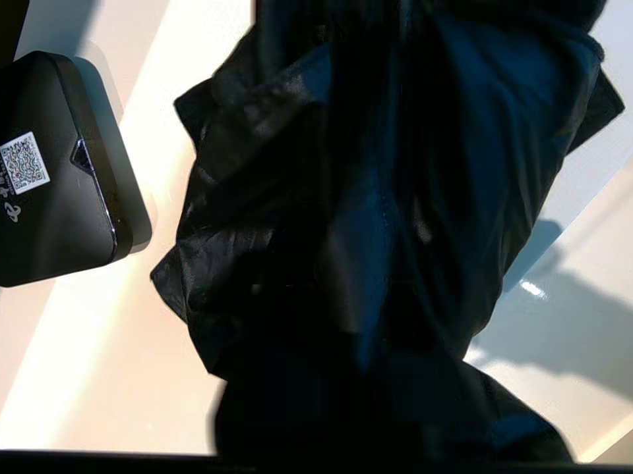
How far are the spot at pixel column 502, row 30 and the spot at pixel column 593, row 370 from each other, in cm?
Looks like 26.6 centimetres.
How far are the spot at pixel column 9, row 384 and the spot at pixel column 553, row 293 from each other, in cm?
Looks like 38.3 centimetres.
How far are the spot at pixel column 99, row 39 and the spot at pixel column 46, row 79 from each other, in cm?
Looks like 3.6 centimetres.
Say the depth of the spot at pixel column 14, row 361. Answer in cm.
It's 27.5 centimetres away.
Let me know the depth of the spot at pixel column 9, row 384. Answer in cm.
I'd estimate 28.1 centimetres.
